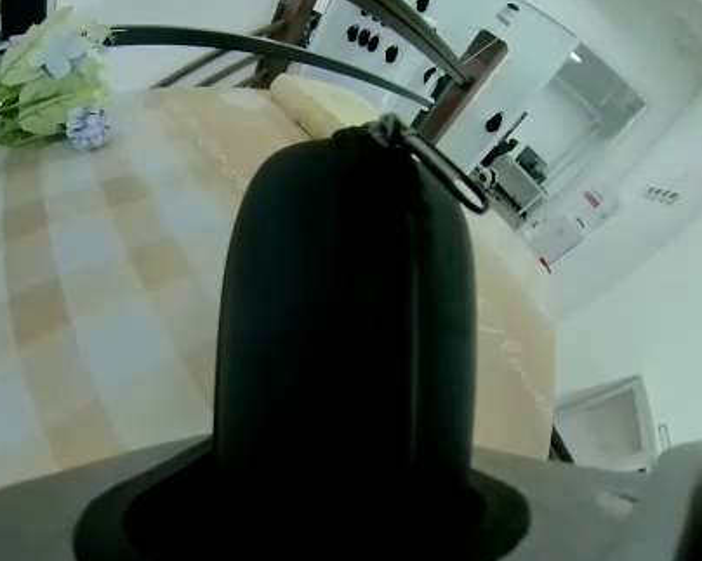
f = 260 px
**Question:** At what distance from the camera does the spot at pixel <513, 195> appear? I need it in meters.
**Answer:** 5.00 meters

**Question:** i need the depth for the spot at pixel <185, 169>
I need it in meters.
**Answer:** 0.17 meters

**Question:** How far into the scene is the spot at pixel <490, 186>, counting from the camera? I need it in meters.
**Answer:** 4.68 meters

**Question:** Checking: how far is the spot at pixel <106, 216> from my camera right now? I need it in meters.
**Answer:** 0.12 meters

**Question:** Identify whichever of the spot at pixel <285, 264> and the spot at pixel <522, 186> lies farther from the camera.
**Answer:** The spot at pixel <522, 186>

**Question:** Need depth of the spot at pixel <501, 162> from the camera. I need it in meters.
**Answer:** 4.88 meters

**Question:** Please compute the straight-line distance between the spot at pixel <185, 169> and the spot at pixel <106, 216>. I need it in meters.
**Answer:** 0.08 meters

